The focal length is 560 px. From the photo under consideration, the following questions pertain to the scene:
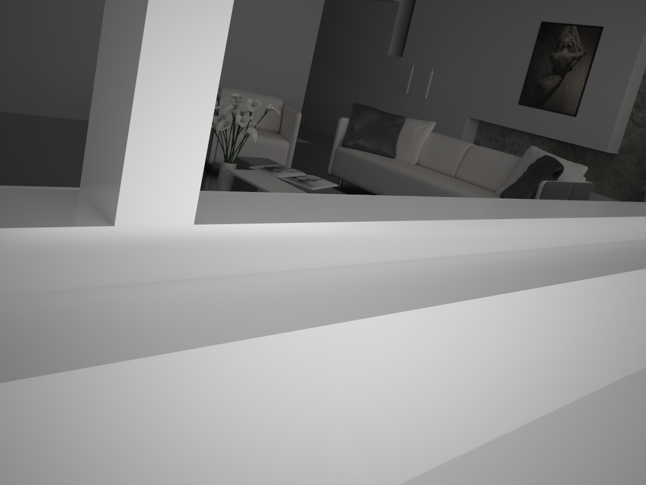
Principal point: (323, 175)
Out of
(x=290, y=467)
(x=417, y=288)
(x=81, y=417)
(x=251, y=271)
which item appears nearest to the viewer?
(x=251, y=271)

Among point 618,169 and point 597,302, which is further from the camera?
point 618,169

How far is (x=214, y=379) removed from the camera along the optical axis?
1.06 meters

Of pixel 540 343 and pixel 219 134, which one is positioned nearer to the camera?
pixel 540 343

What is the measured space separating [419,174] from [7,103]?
4.07m

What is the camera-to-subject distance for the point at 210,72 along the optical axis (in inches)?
20.7

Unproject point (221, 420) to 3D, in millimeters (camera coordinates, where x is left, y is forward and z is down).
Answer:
(201, 1098, 484)

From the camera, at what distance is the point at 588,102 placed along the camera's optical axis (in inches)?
241

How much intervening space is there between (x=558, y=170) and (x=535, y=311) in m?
2.50

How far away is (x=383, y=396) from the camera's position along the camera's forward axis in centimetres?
143

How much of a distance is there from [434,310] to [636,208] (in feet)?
1.92

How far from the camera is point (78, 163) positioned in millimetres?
4229

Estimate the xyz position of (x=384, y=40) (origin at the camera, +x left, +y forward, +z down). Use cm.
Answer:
(-95, 854, -208)

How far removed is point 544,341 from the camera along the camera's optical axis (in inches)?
76.9

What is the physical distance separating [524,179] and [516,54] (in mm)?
2925

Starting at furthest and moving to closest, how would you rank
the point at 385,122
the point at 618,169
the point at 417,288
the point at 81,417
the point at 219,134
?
the point at 618,169
the point at 385,122
the point at 219,134
the point at 81,417
the point at 417,288

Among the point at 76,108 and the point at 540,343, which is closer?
the point at 540,343

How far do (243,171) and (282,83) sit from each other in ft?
12.7

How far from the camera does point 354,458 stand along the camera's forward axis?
1426 millimetres

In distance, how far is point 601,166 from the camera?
20.6 ft

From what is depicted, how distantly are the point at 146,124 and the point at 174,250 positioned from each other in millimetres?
133

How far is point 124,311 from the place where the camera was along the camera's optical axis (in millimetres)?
483

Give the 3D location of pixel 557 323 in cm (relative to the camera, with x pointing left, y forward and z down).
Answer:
(-84, 198, 53)
